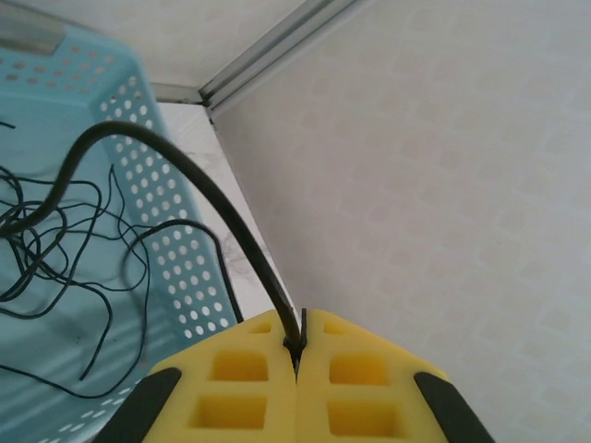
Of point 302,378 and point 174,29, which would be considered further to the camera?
point 174,29

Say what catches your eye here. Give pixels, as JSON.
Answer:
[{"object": "black cable", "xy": [195, 173]}]

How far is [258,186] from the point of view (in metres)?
0.592

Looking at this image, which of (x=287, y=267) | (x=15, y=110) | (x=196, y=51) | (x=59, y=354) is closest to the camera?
(x=59, y=354)

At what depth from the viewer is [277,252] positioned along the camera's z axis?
60.6 centimetres

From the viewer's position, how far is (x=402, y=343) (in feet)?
1.774

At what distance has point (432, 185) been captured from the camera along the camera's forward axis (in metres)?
0.470

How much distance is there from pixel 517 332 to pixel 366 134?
32.7cm

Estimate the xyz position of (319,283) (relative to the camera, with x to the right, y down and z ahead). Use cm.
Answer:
(4.2, 10.2, 58.2)

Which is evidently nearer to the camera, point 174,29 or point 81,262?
point 81,262

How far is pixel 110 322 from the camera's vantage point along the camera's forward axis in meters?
0.300

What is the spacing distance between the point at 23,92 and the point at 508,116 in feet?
1.618

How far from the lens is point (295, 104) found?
1.743 feet

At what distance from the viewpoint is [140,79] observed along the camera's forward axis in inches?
12.93

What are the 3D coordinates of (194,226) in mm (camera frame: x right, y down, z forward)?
(-89, 5, 322)

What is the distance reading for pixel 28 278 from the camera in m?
0.265

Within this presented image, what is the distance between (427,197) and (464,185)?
47mm
